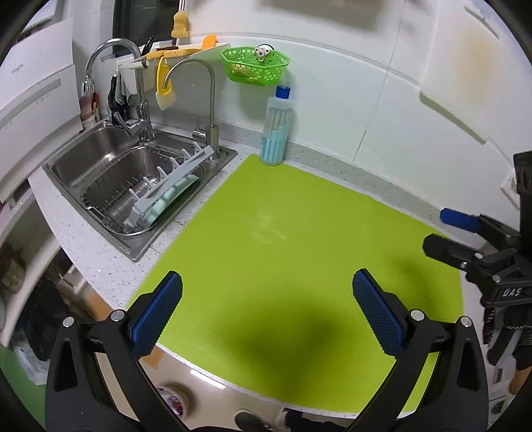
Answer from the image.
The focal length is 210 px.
(1) What gripper opening do I need for the tall blue-capped bottle?
Solution: 6.2 cm
(2) Would you say the tall blue-capped bottle or the dish rack is farther from the camera?
Solution: the tall blue-capped bottle
(3) I'm trying to figure out if the lime-green mat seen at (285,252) or the steel sink is closer to the camera. Which?
Solution: the lime-green mat
